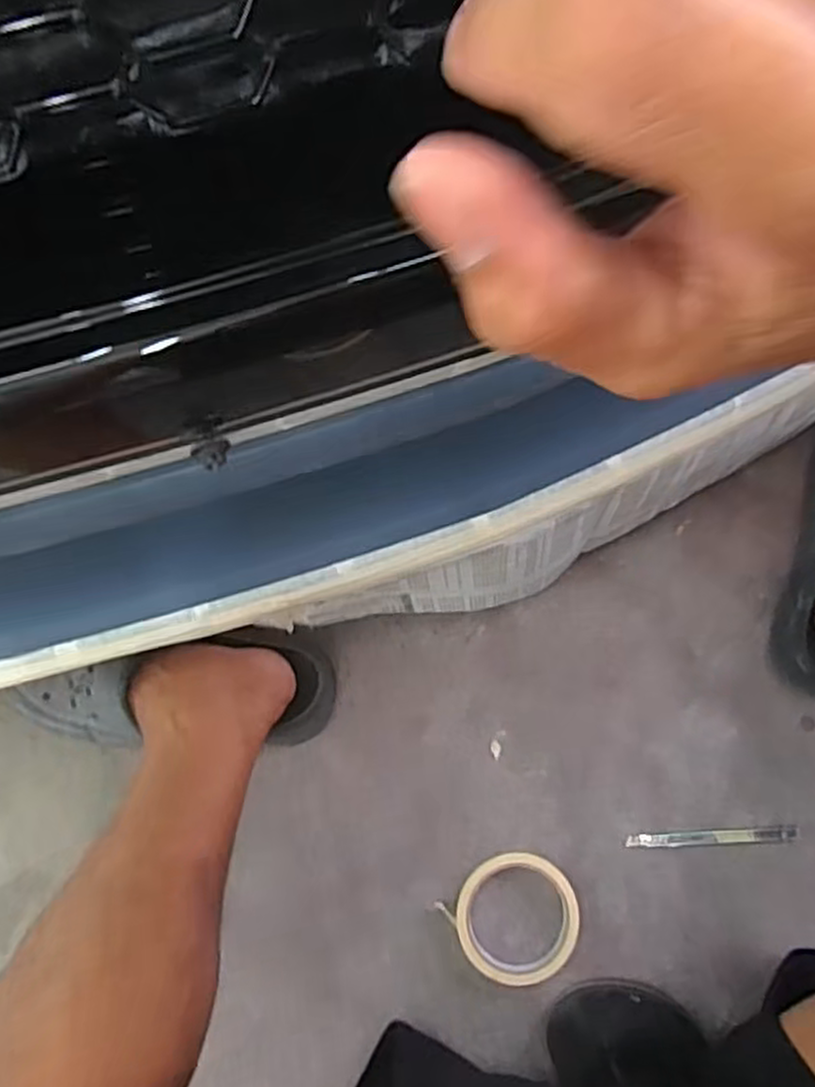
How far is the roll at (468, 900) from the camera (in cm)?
60.9
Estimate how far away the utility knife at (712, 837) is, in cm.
63.1
